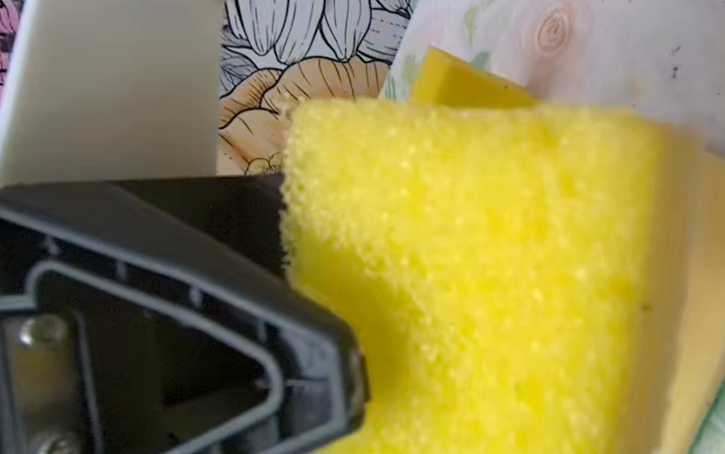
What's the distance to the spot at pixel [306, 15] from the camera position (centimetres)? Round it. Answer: Approximately 56 centimetres.
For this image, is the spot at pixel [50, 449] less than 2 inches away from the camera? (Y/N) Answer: N
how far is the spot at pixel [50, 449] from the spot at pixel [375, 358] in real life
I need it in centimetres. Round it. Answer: 6 centimetres or so.
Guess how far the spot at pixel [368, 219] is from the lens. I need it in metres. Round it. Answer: The depth is 0.11 metres.
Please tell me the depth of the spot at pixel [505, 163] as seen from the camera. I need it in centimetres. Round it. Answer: 9 centimetres, roughly.
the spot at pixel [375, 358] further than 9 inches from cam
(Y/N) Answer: N
